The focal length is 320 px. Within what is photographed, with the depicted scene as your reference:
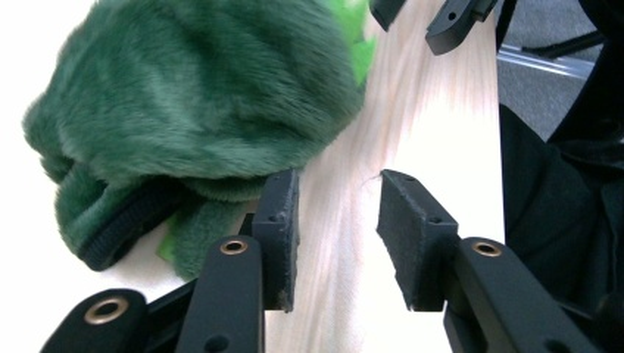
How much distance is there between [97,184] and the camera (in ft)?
0.427

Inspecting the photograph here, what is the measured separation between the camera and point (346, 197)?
6.59 inches

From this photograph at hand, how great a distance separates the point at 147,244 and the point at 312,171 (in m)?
0.088

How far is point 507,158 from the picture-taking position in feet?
0.875

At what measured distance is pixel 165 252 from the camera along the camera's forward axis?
5.83 inches

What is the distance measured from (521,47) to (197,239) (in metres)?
1.222

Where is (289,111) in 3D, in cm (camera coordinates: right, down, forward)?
(-0.9, -2.6, 12.7)

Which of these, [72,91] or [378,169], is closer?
[72,91]

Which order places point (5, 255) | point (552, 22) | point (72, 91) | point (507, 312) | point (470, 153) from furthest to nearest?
point (552, 22) → point (470, 153) → point (5, 255) → point (72, 91) → point (507, 312)

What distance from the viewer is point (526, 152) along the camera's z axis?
274 millimetres

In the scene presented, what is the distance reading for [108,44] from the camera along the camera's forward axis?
0.381ft

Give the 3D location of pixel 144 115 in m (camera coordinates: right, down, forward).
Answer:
(-0.062, -0.023, 0.118)

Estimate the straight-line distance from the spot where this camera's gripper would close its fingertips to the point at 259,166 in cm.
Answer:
3.8

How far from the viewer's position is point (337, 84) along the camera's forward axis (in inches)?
4.96

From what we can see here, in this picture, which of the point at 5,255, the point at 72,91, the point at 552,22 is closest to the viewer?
the point at 72,91

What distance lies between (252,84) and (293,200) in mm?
56

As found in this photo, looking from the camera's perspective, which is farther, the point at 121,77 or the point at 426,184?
the point at 426,184

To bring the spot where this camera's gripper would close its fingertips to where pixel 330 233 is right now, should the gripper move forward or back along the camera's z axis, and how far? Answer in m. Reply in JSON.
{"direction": "forward", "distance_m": 0.044}

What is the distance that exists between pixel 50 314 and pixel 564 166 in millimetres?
364

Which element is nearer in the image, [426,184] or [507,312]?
[507,312]

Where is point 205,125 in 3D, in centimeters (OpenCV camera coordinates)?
(-4.2, -2.0, 12.6)

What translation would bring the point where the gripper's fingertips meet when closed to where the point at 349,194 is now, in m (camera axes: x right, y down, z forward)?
(0.010, 0.002, 0.054)

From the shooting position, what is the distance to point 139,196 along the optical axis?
5.17 inches

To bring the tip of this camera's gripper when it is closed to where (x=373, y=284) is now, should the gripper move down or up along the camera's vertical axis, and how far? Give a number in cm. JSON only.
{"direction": "down", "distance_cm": 4.2}

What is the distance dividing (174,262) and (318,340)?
0.073m

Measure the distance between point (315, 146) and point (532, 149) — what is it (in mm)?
232

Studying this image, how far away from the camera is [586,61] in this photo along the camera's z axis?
103.2 cm
